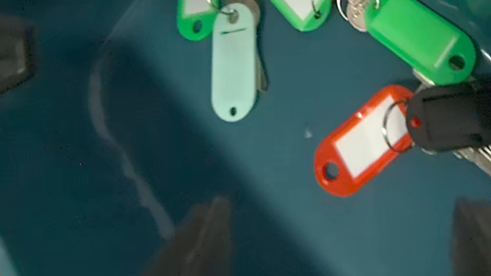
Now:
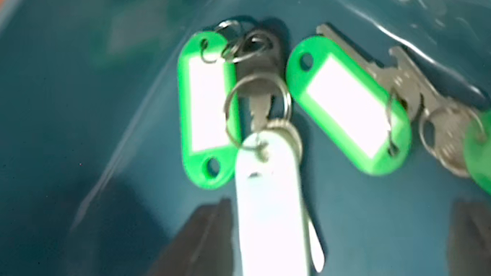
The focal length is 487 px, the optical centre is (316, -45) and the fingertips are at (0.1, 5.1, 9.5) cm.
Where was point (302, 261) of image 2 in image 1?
[252, 86]
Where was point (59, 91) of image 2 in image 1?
out of view
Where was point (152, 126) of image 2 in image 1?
[149, 4]
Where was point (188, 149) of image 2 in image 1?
[182, 13]
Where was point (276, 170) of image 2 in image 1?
[241, 29]
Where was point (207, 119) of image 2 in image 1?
out of view
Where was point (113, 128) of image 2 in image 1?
[118, 8]
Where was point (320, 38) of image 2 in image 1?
out of view
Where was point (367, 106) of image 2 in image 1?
out of view
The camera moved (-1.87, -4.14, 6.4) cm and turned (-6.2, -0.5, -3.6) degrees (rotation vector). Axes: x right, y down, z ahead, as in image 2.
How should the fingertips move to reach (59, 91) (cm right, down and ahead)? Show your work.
Match in image 1: out of view, so can't triangulate
Depth by eye ≈ 14.4 cm
Right of the camera ≈ -7.6 cm
Down from the camera ≈ 3.8 cm
From the fingertips = (right, down, depth) - fingertips = (-7.6, 3.8, 14.4) - (0.1, 5.1, 9.5) = (-7.7, -1.3, 4.9) cm
If I closed now, would that point be between the fingertips? no
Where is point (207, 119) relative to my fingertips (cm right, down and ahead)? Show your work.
Match in image 1: out of view, so can't triangulate
Depth by eye ≈ 16.2 cm
Right of the camera ≈ -3.6 cm
Down from the camera ≈ 5.1 cm
From the fingertips = (right, down, depth) - fingertips = (-3.6, 5.1, 16.2) - (0.1, 5.1, 9.5) = (-3.7, 0.0, 6.7) cm
If I closed now, would that point be between the fingertips? no
